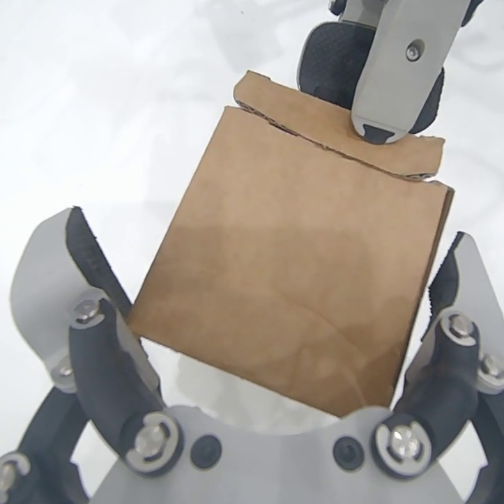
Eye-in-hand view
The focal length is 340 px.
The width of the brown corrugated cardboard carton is 7.9 cm.
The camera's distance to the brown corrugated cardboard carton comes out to 9.8 cm.
